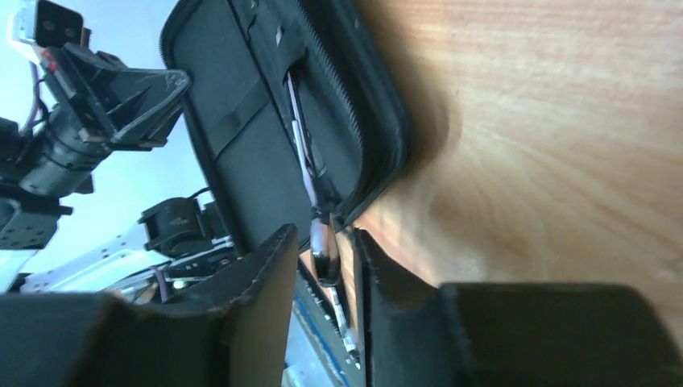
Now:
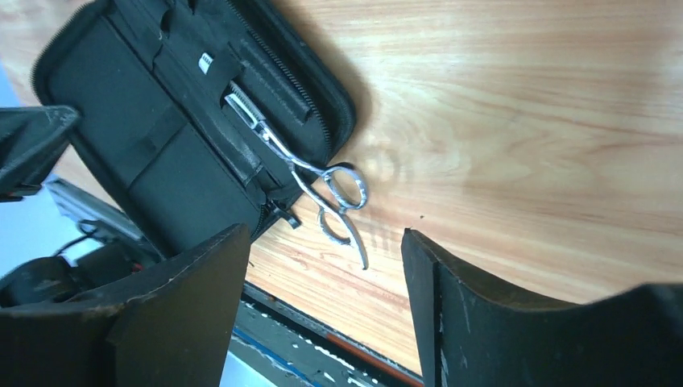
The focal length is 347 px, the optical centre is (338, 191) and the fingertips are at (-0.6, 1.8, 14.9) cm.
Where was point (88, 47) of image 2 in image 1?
[206, 12]
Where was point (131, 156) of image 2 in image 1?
[221, 128]
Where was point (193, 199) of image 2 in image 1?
[264, 184]
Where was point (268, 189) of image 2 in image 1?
[329, 197]
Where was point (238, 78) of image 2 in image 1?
[302, 62]
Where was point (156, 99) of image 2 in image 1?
[248, 72]
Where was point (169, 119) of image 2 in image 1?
[255, 96]
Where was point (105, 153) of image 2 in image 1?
[202, 120]
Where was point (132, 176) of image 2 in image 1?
[219, 148]
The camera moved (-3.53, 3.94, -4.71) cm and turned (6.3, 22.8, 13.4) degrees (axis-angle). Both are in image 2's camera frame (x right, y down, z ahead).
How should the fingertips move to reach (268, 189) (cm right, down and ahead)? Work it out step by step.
Same point in image 1: (329, 197)
Lens distortion: small
Without the rotation = (329, 197) rotated by (-6.3, -22.8, -13.4) degrees = (189, 258)
Shift in x = 189 - 268 = -79 px
Pixels from centre = 189 - 338 = -149 px
Depth = (focal length * move right - pixels from centre * move ahead) / shift = (347 * (-3.53) - (-149) * (-4.71)) / (-79) = (-1224.91 - 701.79) / (-79) = -1926.7 / (-79) = 24.4 cm
Right of the camera = (x - centre x) * depth / focal length = (268 - 338) * 24.4 / 347 = -4.9 cm
Down from the camera = (y - centre y) * depth / focal length = (189 - 191) * 24.4 / 347 = -0.1 cm
Offset = (right, down, depth) - fingertips = (-4.9, -0.1, 24.4) - (-0.6, 1.8, 14.9) = (-4.3, -1.9, 9.5) cm
Between the fingers? no
